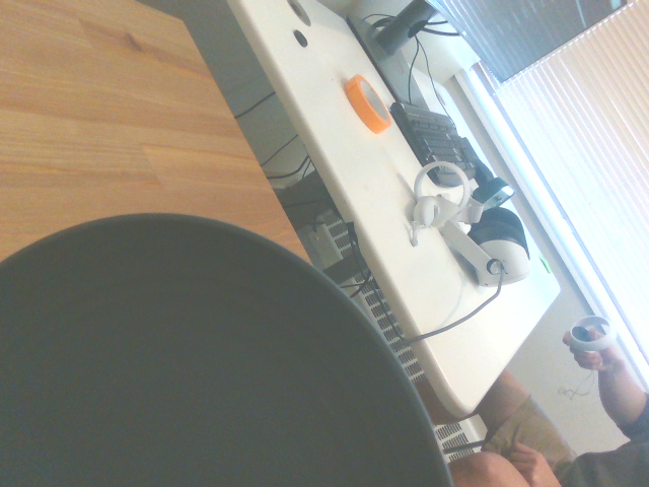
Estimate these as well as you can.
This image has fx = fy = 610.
Guess how far the long white desk at <375, 193> is from the lens. Give it in cm.
91.6

Can you tell how far the dark keyboard at <430, 132> is from the camera, in cm?
136.9

Out of the spot at <317, 55> and the spot at <592, 445>, which one is the farther away?
spot at <592, 445>

distance from camera to the spot at <326, 83>, in cm?
99.0

Going by depth from the camera, is the spot at <625, 130> the nearer one relative to the spot at <107, 205>? Return a boolean.
False

Tell me the distance from the viewpoint to the spot at <445, 368>. Give it in cm.
79.3

What's the 3D distance the spot at <317, 55> to the dark keyboard at <430, 132>, in cm?
42.1

